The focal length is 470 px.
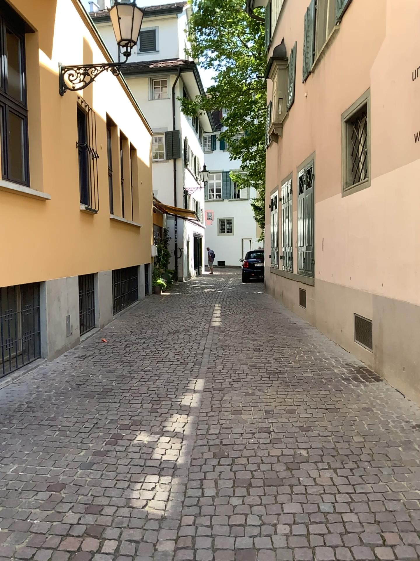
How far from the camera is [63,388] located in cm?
474

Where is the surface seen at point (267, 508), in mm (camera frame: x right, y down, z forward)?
(318, 1300, 2648)

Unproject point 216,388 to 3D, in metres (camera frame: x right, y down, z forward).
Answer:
(0.06, 1.13, 4.86)

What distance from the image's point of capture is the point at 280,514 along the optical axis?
102 inches

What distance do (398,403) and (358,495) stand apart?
1.72m

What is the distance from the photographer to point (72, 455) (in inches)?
130

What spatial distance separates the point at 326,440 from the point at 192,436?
1.03 metres

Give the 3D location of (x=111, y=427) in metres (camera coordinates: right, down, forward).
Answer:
(-0.81, 1.22, 3.83)

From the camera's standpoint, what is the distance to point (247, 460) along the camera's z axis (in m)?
3.25

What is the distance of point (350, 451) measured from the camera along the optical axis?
130 inches

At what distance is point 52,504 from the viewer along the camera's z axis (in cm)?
270

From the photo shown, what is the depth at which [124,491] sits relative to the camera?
112 inches

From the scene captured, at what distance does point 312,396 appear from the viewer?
175 inches

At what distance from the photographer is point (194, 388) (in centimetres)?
488

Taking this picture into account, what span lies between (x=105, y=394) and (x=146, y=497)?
1951 mm
